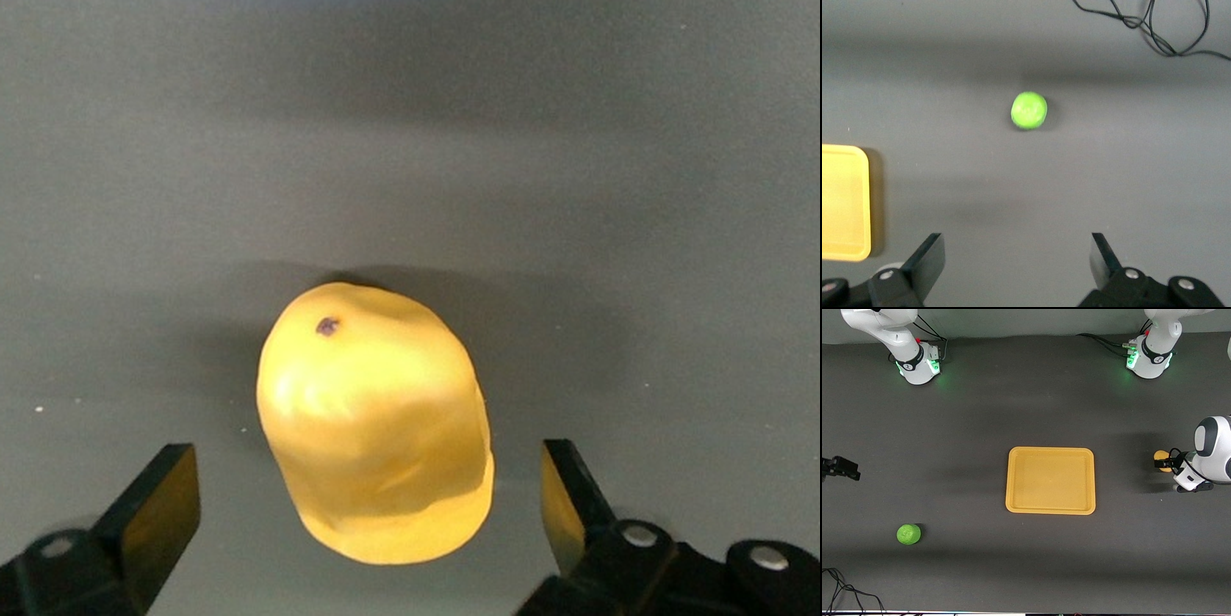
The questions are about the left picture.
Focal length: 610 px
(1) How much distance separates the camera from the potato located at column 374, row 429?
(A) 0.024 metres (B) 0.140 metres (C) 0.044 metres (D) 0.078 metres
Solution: B
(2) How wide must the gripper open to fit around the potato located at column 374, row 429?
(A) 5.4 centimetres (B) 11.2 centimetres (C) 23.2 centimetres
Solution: A
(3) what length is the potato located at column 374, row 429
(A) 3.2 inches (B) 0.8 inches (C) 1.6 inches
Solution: A
